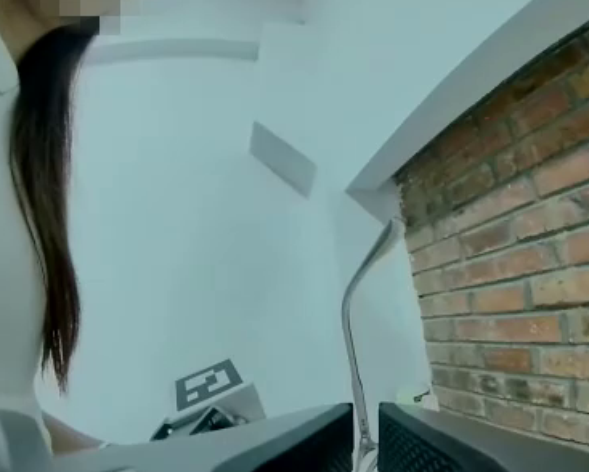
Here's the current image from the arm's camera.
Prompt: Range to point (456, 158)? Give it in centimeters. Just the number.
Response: 44.1

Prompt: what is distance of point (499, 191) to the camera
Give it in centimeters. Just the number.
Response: 33.7

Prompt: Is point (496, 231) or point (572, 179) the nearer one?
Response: point (572, 179)

